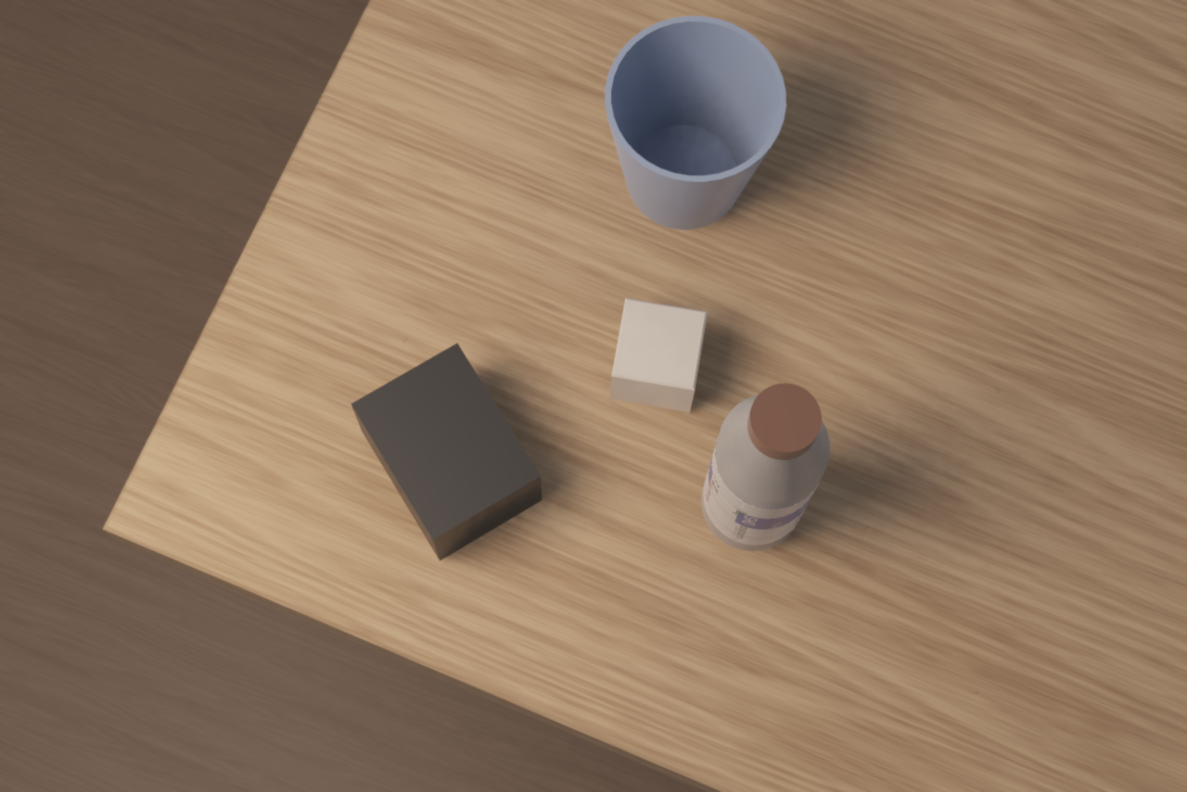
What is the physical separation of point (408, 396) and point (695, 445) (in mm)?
149

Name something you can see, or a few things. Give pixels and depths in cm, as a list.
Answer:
- cup (693, 117): 97.6 cm
- cube (657, 355): 90.8 cm

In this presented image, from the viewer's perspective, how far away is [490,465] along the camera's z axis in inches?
34.74

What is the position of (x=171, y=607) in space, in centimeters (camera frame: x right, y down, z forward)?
(-35.9, 18.0, 159.3)

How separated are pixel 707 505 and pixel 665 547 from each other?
0.034 meters

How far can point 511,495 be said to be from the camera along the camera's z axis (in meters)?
0.883

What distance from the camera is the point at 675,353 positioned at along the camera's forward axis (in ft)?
2.981

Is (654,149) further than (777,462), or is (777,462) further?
(654,149)

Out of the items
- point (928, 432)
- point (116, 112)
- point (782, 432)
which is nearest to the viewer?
point (782, 432)

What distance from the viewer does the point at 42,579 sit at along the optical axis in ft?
5.246

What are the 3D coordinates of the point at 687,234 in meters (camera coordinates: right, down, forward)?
(0.049, -0.084, 0.970)

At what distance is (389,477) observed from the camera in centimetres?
92.5

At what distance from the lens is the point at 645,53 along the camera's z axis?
0.912 meters

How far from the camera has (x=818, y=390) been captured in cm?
94.7

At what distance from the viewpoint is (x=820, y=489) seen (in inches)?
36.71

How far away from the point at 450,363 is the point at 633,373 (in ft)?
0.291

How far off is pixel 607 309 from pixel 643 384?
6.4cm

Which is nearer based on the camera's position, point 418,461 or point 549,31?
point 418,461
